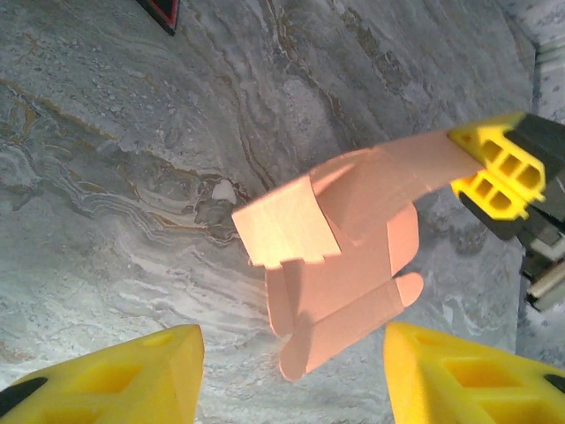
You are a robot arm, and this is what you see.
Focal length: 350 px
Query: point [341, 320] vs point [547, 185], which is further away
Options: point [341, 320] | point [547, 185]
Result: point [341, 320]
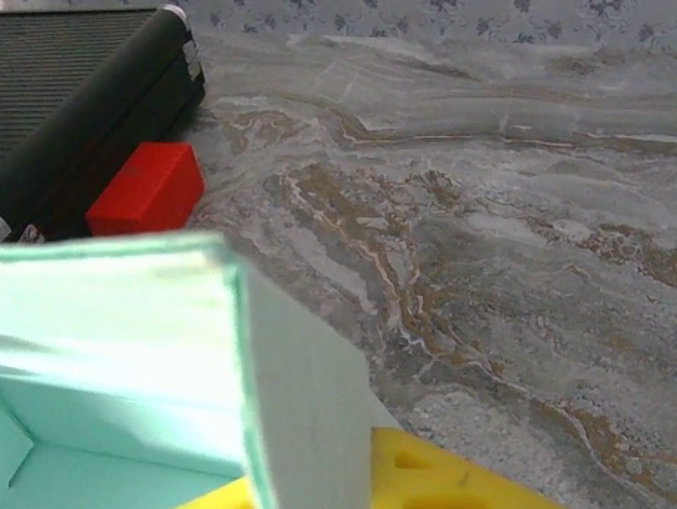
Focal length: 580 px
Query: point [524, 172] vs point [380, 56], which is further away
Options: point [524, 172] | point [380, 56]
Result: point [380, 56]
